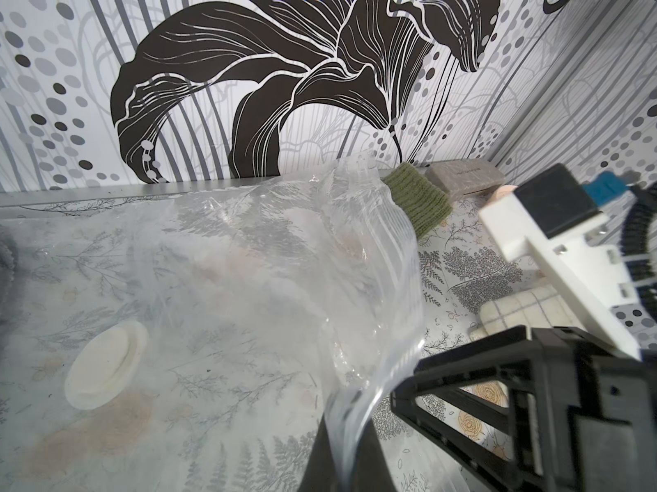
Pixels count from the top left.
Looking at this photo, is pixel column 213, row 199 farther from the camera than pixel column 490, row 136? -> no
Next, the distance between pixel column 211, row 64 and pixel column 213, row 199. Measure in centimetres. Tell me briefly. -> About 15 centimeters apart.
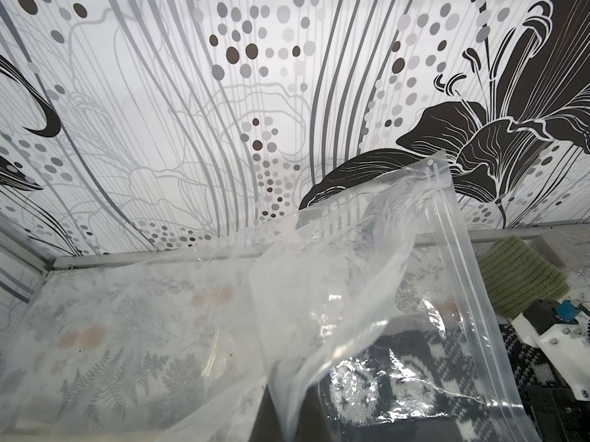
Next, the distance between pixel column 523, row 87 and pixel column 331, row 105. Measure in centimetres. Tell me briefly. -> About 25 centimeters apart.
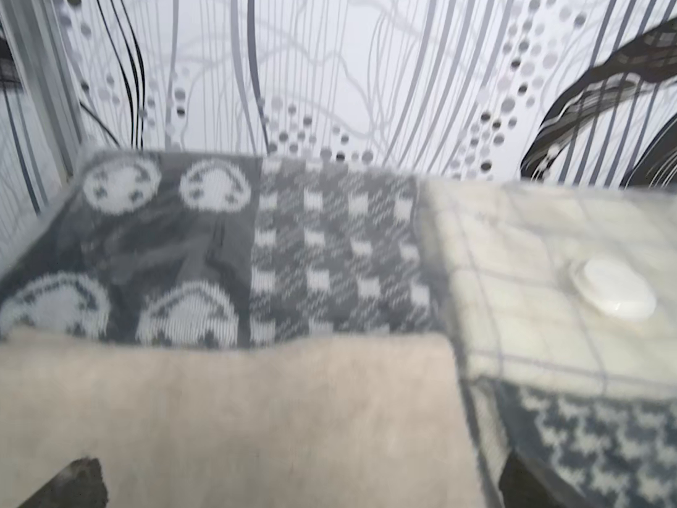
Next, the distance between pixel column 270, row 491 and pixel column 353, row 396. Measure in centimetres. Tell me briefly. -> About 6 centimeters apart.
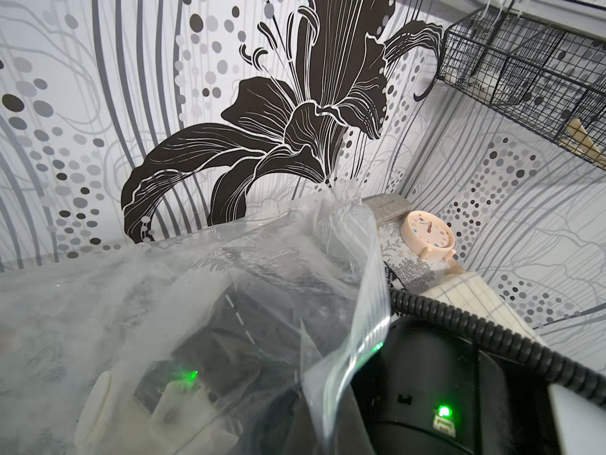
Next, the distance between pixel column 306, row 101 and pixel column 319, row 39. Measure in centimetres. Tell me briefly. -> About 9 centimeters apart.
